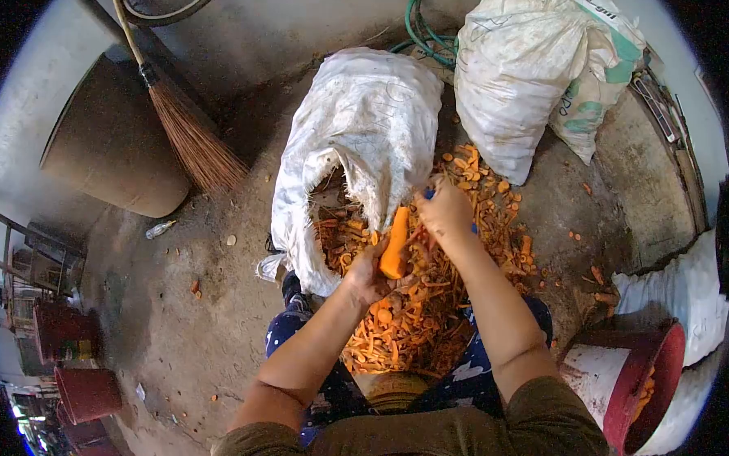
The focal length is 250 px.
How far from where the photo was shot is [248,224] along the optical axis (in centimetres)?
98.6

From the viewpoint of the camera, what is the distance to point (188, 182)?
3.437 feet

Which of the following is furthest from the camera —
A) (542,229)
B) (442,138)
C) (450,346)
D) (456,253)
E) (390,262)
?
(442,138)

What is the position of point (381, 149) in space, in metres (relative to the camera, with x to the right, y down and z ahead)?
(0.060, -0.266, 0.824)

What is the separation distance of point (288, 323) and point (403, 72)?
0.880m

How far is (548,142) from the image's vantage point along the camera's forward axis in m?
0.937

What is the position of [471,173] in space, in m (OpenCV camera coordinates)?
(0.429, -0.222, 0.923)

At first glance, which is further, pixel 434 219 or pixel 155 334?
pixel 155 334

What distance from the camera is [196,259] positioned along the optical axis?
3.194 feet

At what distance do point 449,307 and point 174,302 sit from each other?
1.210m

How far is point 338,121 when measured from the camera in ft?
2.775

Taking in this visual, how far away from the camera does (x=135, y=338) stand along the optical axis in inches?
35.47

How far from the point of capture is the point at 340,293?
0.352 meters

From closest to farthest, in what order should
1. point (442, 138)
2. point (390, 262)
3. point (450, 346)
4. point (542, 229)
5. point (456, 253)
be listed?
point (456, 253), point (390, 262), point (450, 346), point (542, 229), point (442, 138)

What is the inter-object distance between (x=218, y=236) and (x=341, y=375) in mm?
880

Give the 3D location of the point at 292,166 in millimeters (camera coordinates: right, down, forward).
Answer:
(-266, -230, 882)

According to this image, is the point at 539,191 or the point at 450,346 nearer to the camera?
the point at 450,346

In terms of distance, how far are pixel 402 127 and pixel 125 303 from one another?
5.894 feet

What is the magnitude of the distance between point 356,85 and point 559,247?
3.327 feet

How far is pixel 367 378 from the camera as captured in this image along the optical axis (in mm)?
774

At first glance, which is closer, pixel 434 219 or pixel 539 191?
pixel 434 219

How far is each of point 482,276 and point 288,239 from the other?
70.9cm

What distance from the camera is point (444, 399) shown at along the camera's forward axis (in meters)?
0.373
